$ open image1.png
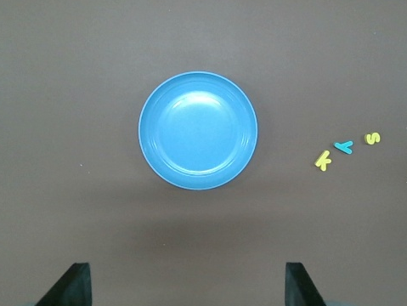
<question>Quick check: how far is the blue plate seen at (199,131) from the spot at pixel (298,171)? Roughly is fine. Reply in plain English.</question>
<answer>About 19cm.</answer>
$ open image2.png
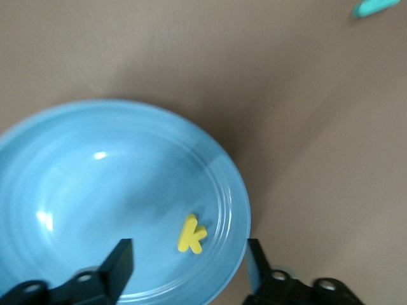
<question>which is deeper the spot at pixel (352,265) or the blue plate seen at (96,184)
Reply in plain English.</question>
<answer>The spot at pixel (352,265), it's more distant.</answer>
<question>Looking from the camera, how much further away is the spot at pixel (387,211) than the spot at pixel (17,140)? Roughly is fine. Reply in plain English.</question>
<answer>That's about 9cm.</answer>
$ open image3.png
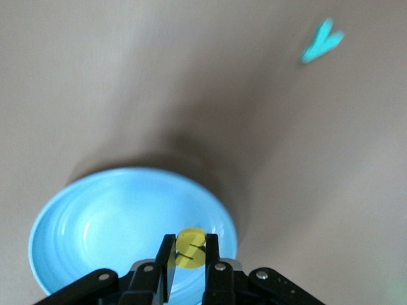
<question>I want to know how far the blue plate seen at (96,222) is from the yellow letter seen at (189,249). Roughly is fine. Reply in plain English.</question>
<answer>Around 14cm, point to point.</answer>
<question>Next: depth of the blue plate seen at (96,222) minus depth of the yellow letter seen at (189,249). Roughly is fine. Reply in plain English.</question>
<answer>Around 10cm deeper.</answer>
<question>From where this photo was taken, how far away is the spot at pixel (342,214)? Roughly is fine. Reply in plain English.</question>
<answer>Somewhere near 29cm.</answer>
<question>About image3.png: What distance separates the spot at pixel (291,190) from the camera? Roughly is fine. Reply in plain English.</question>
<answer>I'd say 27cm.</answer>
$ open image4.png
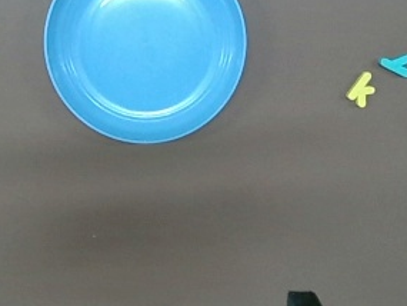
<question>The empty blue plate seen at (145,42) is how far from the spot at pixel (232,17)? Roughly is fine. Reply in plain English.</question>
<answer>They're about 9cm apart.</answer>
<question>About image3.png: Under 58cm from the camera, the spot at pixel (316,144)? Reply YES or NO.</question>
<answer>YES</answer>
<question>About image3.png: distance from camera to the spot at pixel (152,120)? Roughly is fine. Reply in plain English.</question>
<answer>Roughly 22cm.</answer>
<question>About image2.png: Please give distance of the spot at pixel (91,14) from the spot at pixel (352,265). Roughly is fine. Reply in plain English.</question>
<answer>~33cm</answer>
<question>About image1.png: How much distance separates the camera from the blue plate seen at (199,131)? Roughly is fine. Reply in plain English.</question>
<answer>It's about 57cm away.</answer>
